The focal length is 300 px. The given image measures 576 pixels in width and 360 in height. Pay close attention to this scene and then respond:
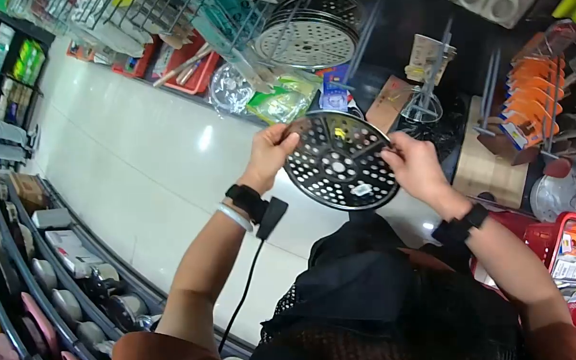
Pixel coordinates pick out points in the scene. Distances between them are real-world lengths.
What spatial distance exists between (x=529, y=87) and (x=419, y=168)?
0.30m

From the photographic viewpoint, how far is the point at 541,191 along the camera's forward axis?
2.501ft

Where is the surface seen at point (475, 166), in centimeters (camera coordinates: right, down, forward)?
(67.7, -3.3, 91.8)

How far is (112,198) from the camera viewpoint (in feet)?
5.40

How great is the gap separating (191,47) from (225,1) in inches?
31.04

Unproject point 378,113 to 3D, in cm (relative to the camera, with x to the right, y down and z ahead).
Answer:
(33.6, -24.9, 104.2)

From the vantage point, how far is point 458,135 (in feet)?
3.04

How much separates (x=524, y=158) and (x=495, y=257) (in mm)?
570

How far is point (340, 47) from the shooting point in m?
0.57

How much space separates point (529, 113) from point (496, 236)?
11.26 inches

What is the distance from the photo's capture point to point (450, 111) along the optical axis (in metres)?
0.92

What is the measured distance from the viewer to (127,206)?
168.1 cm

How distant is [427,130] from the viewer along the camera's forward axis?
3.095ft

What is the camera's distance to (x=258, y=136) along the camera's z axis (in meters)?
0.47

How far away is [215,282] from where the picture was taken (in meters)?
0.38

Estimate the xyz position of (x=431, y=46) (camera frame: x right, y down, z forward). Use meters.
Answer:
(0.263, -0.247, 0.460)
